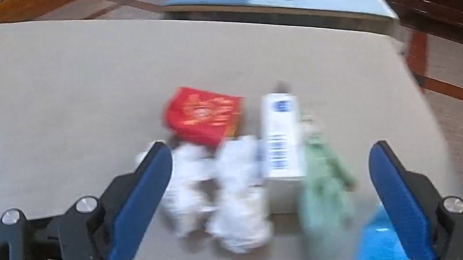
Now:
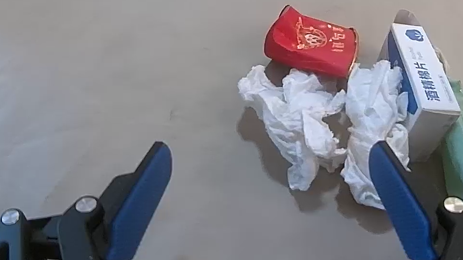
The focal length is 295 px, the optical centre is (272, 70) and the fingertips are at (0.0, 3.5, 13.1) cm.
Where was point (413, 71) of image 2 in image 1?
[268, 143]
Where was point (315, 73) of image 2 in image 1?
[199, 143]
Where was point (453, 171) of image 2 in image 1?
[306, 224]
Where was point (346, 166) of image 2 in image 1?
[211, 220]
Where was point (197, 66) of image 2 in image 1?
[115, 138]
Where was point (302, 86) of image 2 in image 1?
[187, 157]
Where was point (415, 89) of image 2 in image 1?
[267, 160]
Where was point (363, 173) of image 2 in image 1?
[223, 226]
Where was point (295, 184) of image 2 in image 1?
[178, 233]
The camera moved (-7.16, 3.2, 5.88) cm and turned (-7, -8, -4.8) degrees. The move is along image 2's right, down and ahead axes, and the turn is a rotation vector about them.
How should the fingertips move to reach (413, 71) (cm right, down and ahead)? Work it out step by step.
In image 1: (268, 143)
Lens distortion: too large to triangulate
Depth by eye ≈ 18.9 cm
Right of the camera ≈ 9.9 cm
Down from the camera ≈ 0.0 cm
From the fingertips = (right, down, depth) - fingertips = (9.9, 0.0, 18.9) - (0.0, 3.5, 13.1) = (9.9, -3.5, 5.8) cm
Would the fingertips close on that exact spot? no
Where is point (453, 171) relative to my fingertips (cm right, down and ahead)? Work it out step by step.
In image 1: (306, 224)
Lens distortion: too large to triangulate
Depth by eye ≈ 15.9 cm
Right of the camera ≈ 11.9 cm
Down from the camera ≈ 6.6 cm
From the fingertips = (right, down, depth) - fingertips = (11.9, 6.6, 15.9) - (0.0, 3.5, 13.1) = (11.9, 3.1, 2.8) cm
Would the fingertips close on that exact spot? no
